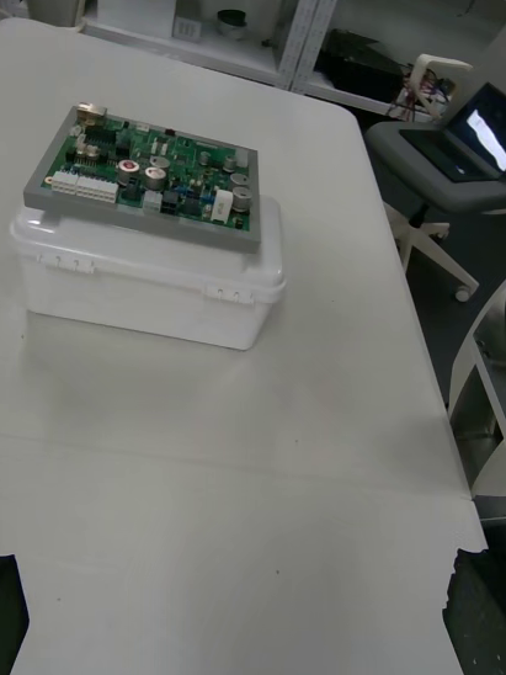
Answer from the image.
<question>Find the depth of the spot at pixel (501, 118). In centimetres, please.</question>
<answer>Its depth is about 163.8 centimetres.</answer>
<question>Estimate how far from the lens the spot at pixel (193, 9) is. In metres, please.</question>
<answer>Close to 2.545 metres.</answer>
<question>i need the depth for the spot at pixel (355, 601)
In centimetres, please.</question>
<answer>Roughly 38.4 centimetres from the viewpoint.</answer>
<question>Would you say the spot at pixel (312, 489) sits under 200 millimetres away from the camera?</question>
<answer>no</answer>
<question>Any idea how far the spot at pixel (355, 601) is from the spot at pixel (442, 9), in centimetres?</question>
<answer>298.3 centimetres or so.</answer>
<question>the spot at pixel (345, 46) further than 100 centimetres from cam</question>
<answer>yes</answer>
